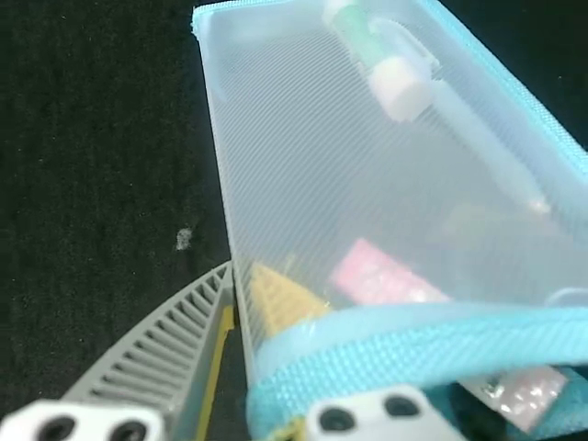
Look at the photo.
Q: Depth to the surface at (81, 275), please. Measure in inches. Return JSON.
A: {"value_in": 10.3}
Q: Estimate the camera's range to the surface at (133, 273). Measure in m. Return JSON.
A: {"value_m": 0.262}
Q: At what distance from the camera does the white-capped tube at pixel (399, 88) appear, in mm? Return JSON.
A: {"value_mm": 200}
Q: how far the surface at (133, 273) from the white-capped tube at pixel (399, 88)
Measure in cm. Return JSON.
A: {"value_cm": 18.8}
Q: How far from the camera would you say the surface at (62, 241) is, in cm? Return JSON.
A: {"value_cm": 26.5}
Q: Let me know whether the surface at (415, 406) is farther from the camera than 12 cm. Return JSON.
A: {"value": false}
